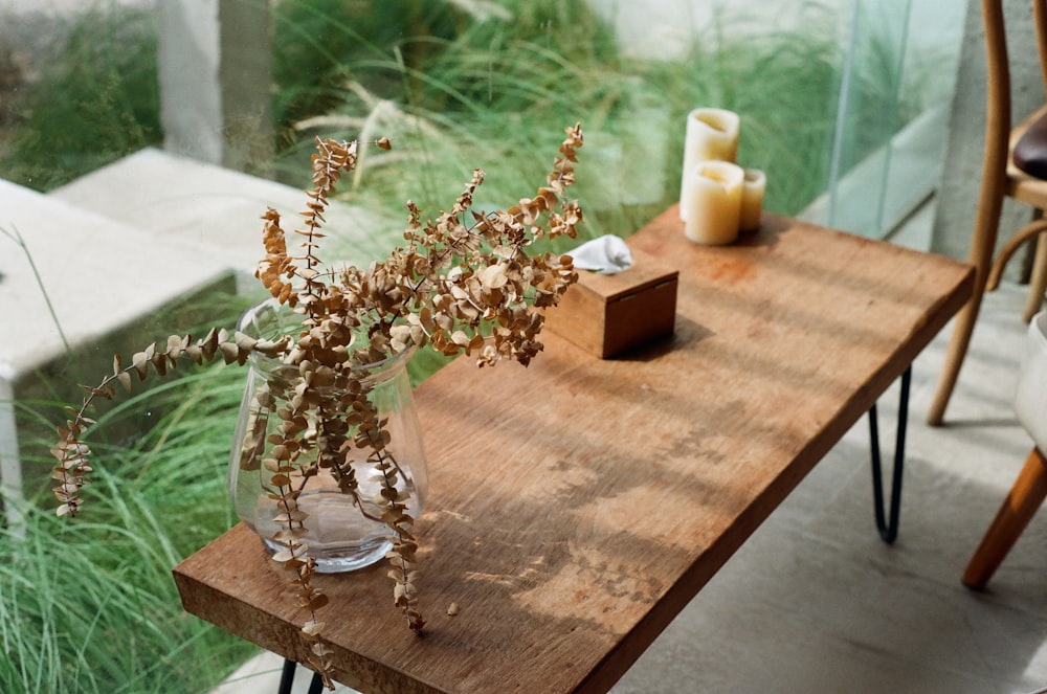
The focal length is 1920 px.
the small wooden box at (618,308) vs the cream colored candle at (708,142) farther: the cream colored candle
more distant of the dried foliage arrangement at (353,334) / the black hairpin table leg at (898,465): the black hairpin table leg
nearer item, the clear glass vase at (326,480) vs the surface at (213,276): the clear glass vase at (326,480)
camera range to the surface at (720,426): 232 cm
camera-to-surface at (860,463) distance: 315 cm
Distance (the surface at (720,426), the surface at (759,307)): 31 cm
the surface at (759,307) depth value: 258 cm
